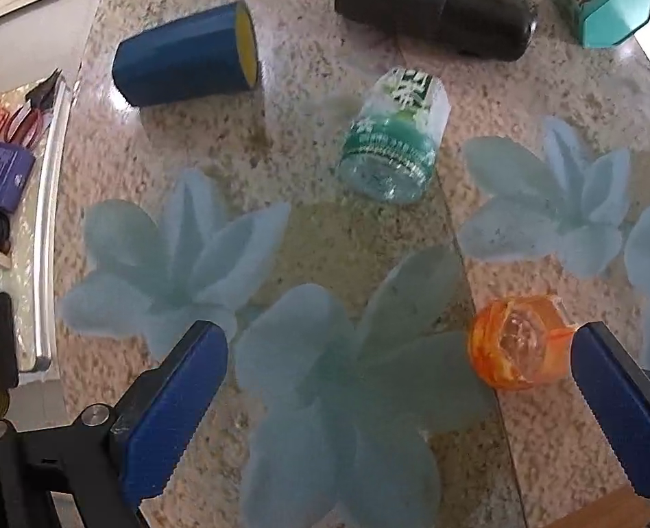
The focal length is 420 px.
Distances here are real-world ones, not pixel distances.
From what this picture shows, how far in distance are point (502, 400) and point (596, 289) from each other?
11.9 cm

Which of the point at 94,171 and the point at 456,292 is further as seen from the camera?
the point at 94,171

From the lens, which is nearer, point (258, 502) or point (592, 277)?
point (258, 502)

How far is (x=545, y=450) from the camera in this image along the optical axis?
25.8 centimetres

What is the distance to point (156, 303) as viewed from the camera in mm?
292

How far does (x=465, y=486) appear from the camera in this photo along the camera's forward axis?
25.6 centimetres

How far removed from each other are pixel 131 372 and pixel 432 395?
0.704ft

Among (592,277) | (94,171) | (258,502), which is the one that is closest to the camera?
(258,502)

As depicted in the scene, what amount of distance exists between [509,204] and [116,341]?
1.049 feet

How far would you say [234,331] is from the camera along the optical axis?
28.7 cm

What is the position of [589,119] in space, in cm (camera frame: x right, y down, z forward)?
(24.7, -13.3, 32.3)

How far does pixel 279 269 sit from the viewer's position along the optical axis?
29.7 centimetres

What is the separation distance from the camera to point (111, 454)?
0.070 m

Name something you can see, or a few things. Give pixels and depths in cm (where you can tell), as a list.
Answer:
- black cylinder (435, 1): 28.3 cm
- cluttered side table (33, 254)
- clear green-labelled cup (393, 145)
- orange translucent cup (517, 343): 23.2 cm

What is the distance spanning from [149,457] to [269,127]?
289 mm

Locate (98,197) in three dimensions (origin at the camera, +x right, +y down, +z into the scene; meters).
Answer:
(-0.192, -0.048, 0.313)

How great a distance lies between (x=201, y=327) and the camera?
11.4 centimetres

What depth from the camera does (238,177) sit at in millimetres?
314
